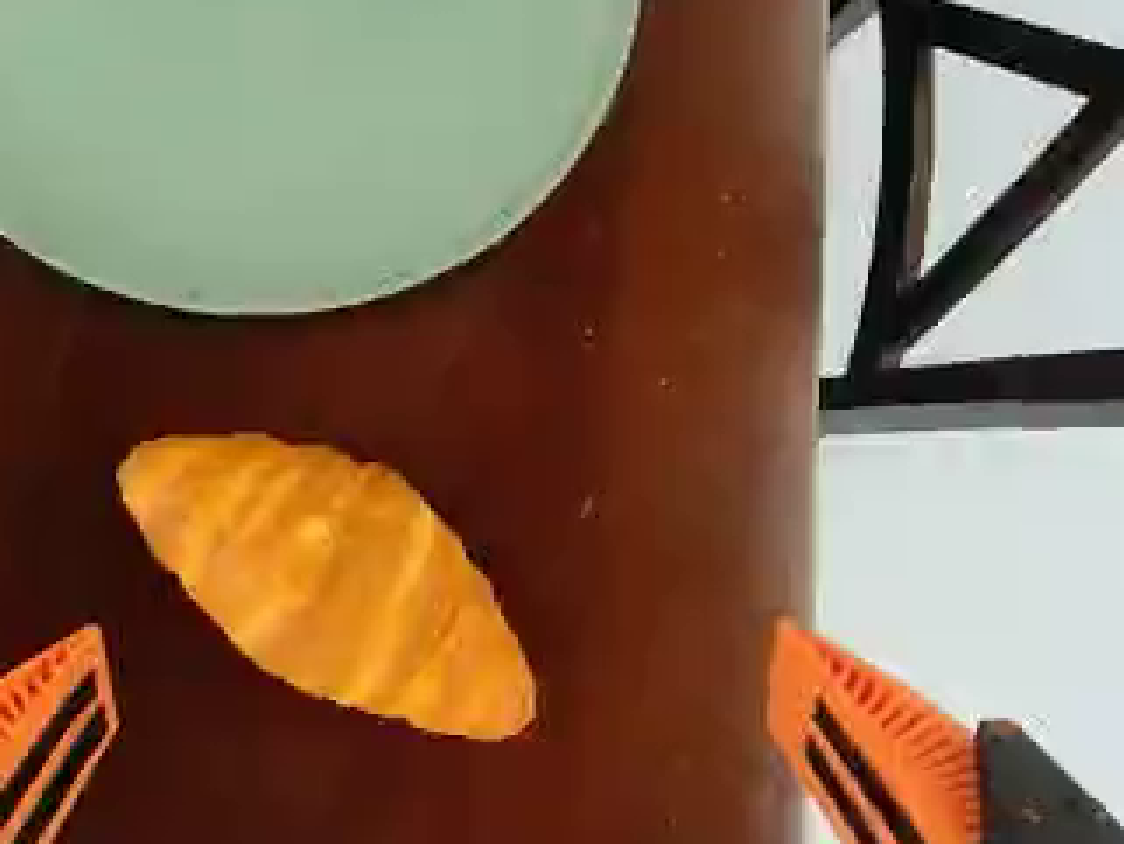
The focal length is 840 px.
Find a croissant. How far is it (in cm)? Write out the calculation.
Pixel: (309, 548)
Opposite edges: (207, 440), (479, 737)
Size in the image = sqrt((479 - 207)**2 + (737 - 440)**2) = 403 px
Actual size ~ 11.9 cm
Distance = focal length * actual size / size in the image = 840 * 11.9 / 403 = 24.8 cm
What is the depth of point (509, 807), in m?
0.273
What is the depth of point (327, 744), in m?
0.269
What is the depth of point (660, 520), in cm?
28.4
